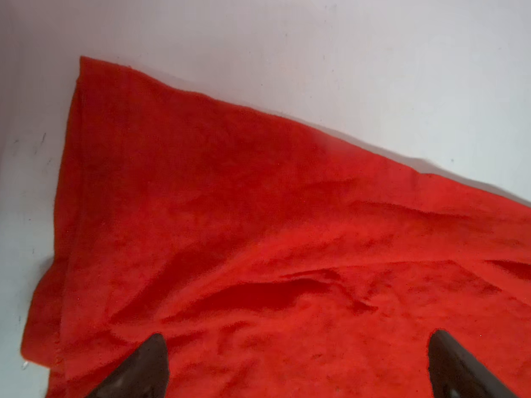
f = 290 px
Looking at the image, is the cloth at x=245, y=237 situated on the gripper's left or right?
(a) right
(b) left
b
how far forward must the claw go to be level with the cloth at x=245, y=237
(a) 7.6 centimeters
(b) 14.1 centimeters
a
